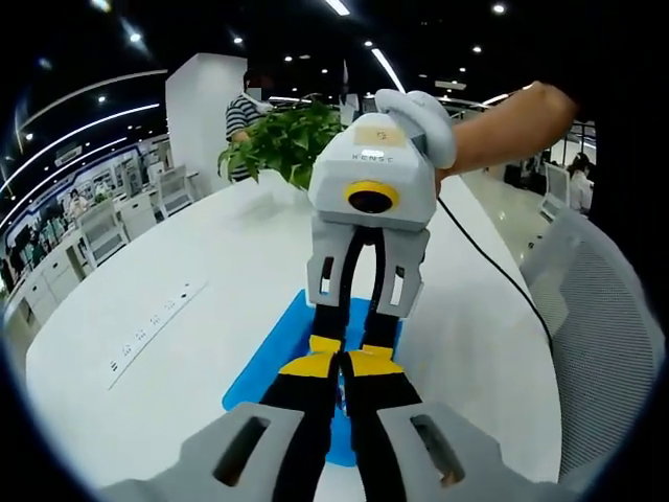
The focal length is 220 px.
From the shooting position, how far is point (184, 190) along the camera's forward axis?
209.8 centimetres

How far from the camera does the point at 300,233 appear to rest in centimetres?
50.1

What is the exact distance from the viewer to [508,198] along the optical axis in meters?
3.122

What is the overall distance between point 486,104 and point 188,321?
22.397 ft

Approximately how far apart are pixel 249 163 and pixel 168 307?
0.445 meters

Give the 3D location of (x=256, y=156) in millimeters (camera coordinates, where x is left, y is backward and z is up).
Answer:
(223, -528, 258)

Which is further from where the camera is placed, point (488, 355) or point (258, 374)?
point (488, 355)

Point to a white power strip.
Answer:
(151, 332)

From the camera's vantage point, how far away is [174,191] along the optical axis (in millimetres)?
2008

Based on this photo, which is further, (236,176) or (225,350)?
(236,176)

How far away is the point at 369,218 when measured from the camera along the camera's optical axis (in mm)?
138

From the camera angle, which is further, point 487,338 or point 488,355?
point 487,338

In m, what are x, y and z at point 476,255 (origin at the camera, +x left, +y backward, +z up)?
(-0.272, -0.380, -0.008)

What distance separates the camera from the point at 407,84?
4.128m

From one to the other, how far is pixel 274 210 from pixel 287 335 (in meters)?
0.498

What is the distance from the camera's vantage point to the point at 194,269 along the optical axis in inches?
15.62

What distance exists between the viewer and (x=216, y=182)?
2.477 metres

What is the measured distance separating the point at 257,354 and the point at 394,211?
0.557 feet
